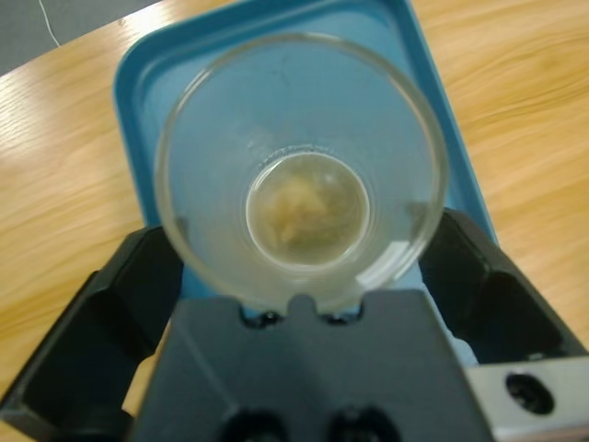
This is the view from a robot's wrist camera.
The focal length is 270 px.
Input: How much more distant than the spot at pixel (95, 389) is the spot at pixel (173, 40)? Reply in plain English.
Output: Estimated 8.8cm.
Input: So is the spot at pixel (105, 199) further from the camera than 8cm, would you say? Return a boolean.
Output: True
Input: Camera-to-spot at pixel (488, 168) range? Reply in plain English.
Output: The depth is 15.0cm.
